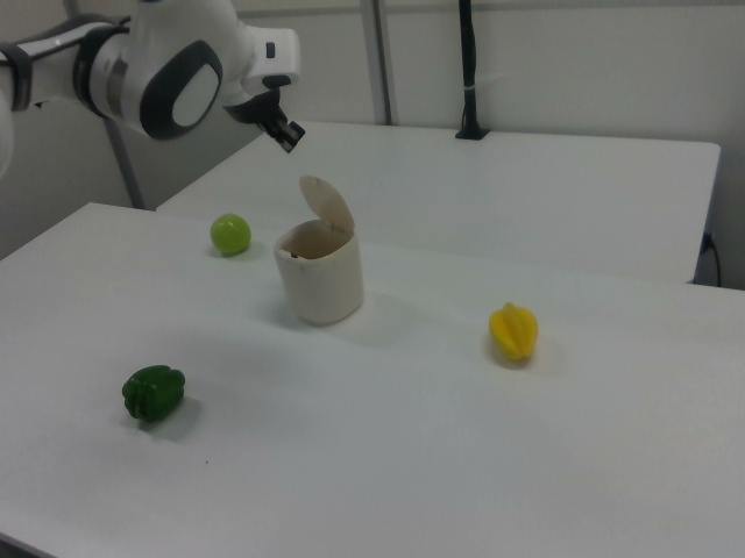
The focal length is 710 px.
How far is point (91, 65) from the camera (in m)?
0.74
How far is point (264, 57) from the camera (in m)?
0.82
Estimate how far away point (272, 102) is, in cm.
89.7
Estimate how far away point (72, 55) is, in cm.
74.6
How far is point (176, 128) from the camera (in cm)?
75.1
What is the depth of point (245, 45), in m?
0.80
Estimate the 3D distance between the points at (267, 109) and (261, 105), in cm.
1.4
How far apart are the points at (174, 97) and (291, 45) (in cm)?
17.8
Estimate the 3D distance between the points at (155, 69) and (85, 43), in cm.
9.6
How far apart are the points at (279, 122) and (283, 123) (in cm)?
0.5
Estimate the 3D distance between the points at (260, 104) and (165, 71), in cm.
17.7
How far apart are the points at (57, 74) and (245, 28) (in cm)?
21.0
